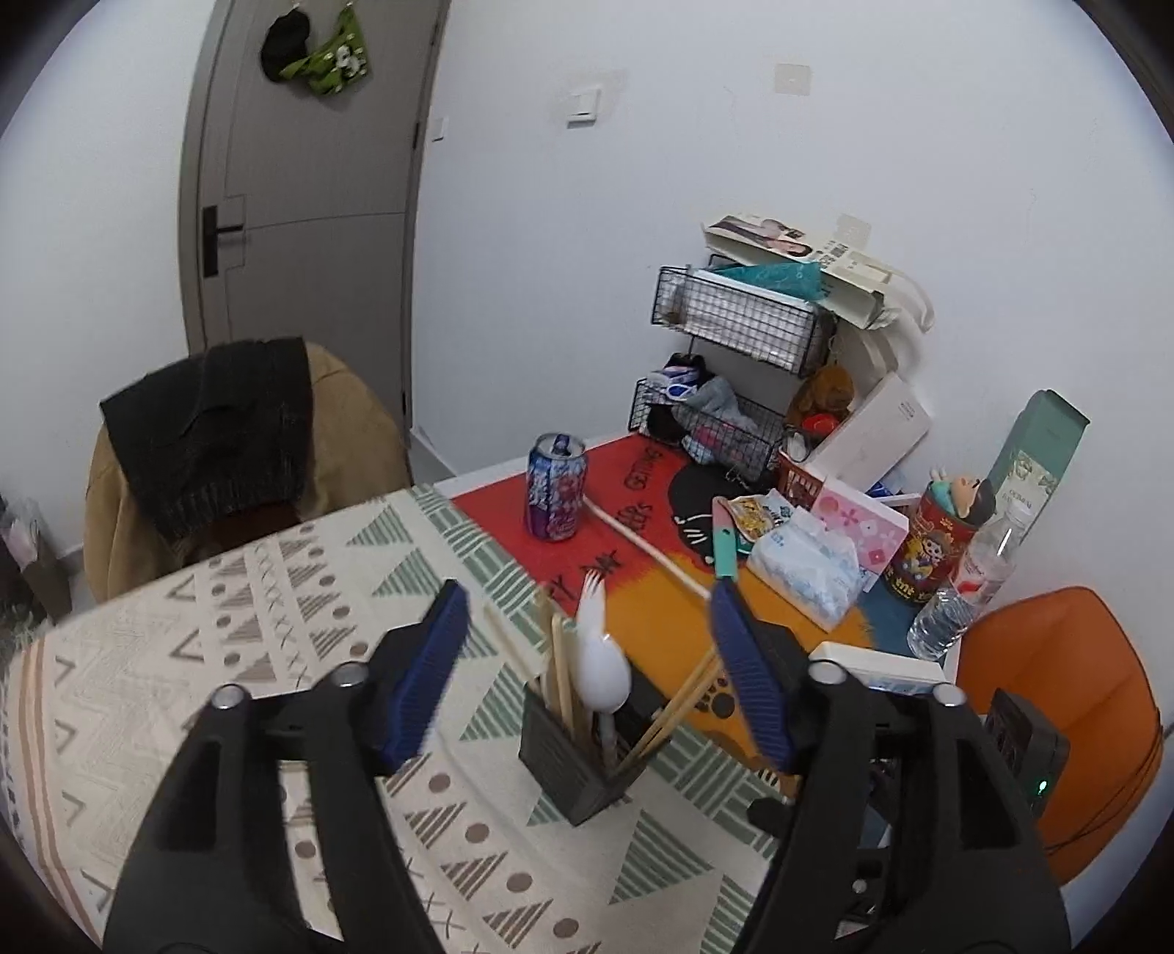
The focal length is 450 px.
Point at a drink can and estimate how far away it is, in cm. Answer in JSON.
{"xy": [556, 472], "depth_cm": 46.1}
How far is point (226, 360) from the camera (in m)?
0.440
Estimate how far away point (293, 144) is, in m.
0.930
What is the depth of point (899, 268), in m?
0.502
